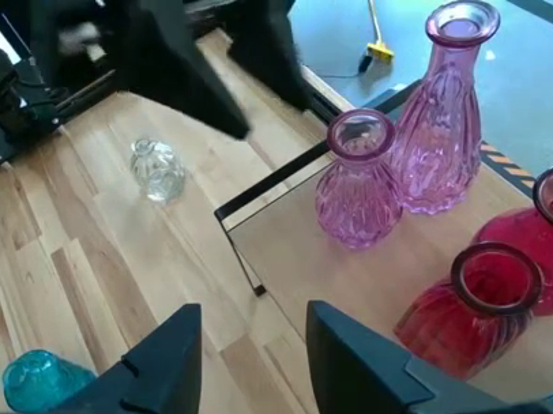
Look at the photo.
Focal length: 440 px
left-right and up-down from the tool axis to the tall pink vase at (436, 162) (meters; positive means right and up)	(+0.140, +0.002)
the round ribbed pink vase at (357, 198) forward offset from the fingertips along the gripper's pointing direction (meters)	0.191
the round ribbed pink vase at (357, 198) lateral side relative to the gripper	right
